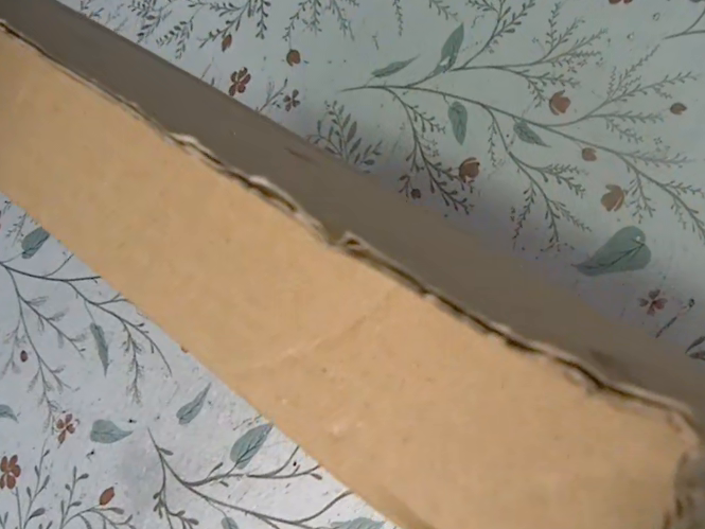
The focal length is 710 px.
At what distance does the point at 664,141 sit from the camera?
292mm

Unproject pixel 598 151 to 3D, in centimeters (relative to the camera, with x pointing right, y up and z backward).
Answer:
(11.1, 4.9, -31.1)

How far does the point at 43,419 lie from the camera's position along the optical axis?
0.482 metres

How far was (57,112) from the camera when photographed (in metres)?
0.233

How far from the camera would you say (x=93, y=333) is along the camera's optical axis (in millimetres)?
478

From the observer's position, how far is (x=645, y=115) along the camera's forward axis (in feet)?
0.988

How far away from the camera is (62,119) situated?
231 millimetres

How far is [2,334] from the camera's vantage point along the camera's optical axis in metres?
0.528

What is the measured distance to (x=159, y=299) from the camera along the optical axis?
0.194 meters

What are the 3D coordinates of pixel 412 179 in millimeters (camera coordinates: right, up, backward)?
(33, 40, -371)

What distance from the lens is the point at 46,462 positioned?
1.545 ft
